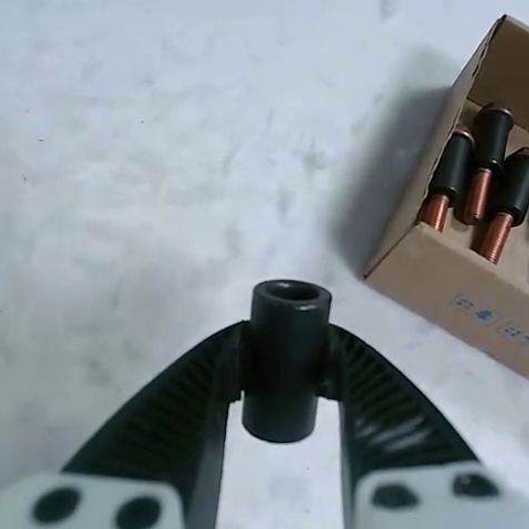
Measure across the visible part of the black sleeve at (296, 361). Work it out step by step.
Physical size ≈ 1.9 cm
Edges: (251, 359), (327, 364)
Apparent size = √((327 - 251)² + (364 - 359)²) = 76 px
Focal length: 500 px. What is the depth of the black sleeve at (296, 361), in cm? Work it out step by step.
Depth = focal length · physical size / apparent size = 500 · 1.9 / 76 = 12.5 cm
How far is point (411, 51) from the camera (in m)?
0.30
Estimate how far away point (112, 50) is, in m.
0.26
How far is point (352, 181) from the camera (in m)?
0.25
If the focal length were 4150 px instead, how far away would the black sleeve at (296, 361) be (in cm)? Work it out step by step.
Depth = focal length · physical size / apparent size = 4150 · 1.9 / 76 = 103.8 cm
